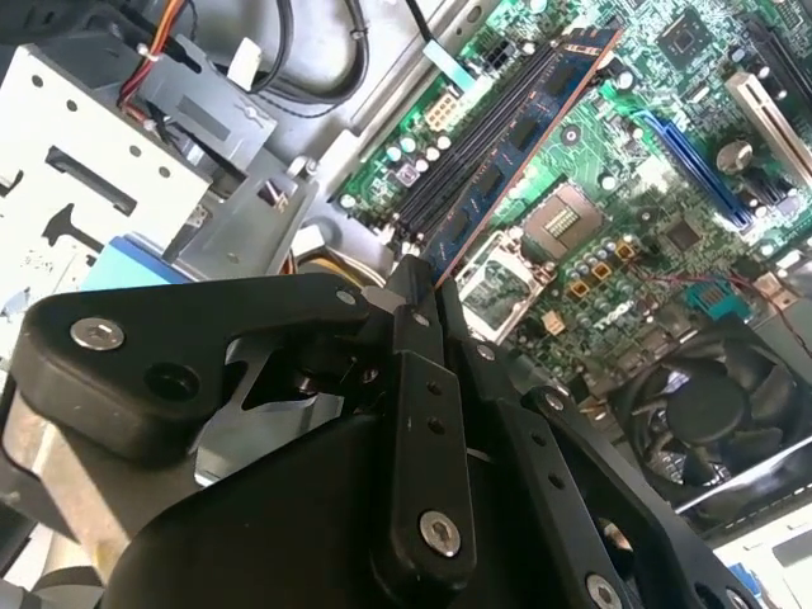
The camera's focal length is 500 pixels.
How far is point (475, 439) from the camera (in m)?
0.097
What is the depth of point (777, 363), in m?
0.257
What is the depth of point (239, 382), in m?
0.092
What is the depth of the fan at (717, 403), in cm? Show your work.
Real size ~ 9.1 cm
Endpoints: (633, 451), (786, 365)
Size in pixels = sqrt((786 - 633)**2 + (451 - 365)**2) = 176 px
Distance from the camera = focal length * real size / size in pixels = 500 * 9.1 / 176 = 25.9 cm
